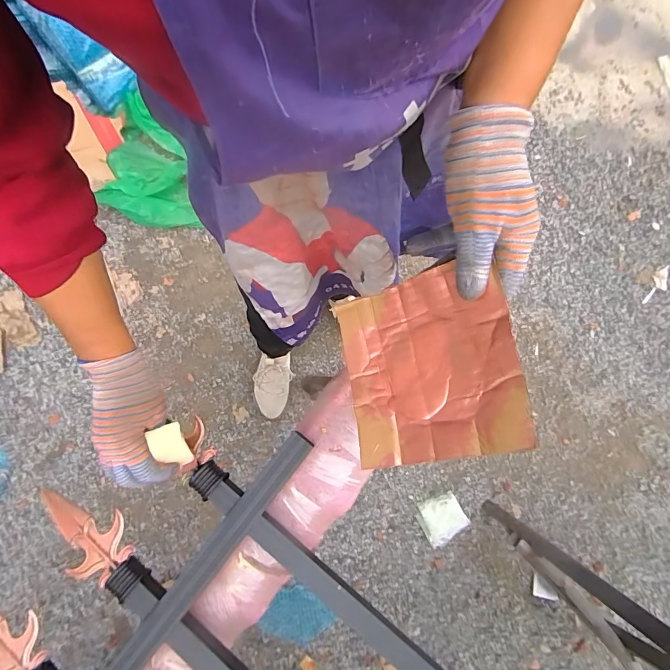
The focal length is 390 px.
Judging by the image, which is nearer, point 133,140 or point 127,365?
point 127,365

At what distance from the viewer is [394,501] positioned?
3.499 feet

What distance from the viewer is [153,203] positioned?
1211 mm

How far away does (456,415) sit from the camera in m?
0.318

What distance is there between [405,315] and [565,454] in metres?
1.003

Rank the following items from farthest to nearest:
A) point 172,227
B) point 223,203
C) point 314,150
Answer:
point 172,227 → point 223,203 → point 314,150

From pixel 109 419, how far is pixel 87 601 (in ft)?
3.149

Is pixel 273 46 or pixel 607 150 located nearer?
pixel 273 46

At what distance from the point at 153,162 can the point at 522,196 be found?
4.114 feet

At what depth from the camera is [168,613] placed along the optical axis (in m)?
0.427

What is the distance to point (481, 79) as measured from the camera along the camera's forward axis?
0.877 feet

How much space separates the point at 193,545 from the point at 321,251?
0.915 m

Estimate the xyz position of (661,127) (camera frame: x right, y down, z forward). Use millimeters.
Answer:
(1066, -677, 1287)

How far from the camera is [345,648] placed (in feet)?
3.221

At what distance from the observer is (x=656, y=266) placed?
1.217 meters

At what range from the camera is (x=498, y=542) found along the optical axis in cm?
104.7

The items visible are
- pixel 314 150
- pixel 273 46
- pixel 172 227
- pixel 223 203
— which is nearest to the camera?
pixel 273 46

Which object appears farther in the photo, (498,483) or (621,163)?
(621,163)

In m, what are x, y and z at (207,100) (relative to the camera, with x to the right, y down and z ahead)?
(-0.062, -0.114, 0.192)

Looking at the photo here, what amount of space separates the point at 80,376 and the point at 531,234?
1.262 m

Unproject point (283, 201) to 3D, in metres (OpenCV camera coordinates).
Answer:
(-0.052, -0.135, 0.399)

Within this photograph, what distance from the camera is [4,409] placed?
3.767 ft

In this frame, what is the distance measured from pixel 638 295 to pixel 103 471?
164.4cm
